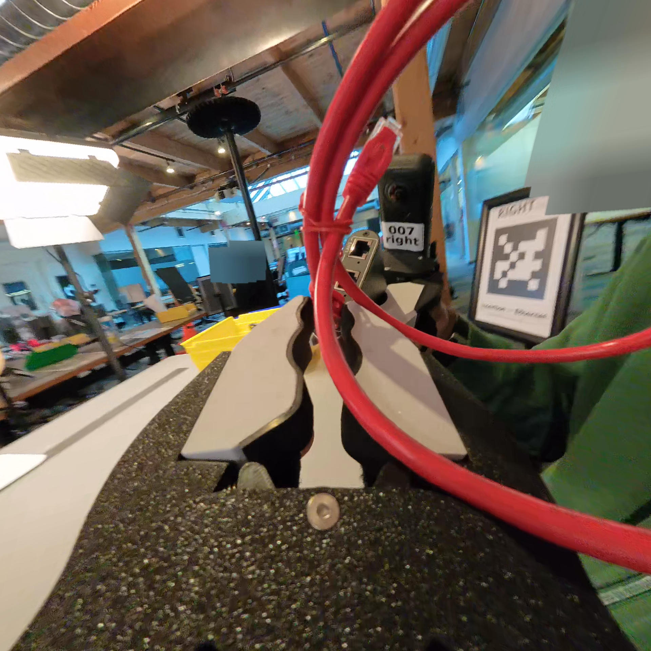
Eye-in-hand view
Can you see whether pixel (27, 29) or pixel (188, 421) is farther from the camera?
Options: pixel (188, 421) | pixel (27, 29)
pixel (27, 29)
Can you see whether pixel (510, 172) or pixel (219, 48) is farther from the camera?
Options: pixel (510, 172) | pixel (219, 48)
pixel (510, 172)
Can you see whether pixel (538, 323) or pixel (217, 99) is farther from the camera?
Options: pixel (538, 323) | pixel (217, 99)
pixel (217, 99)
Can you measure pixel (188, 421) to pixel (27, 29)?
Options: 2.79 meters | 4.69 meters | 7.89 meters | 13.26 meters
2.79 meters
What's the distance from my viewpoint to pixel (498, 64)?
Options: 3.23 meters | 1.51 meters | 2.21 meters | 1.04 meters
3.23 meters
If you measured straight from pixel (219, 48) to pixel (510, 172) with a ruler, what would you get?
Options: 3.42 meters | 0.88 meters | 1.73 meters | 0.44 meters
3.42 meters
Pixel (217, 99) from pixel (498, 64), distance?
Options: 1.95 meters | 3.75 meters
3.75 meters
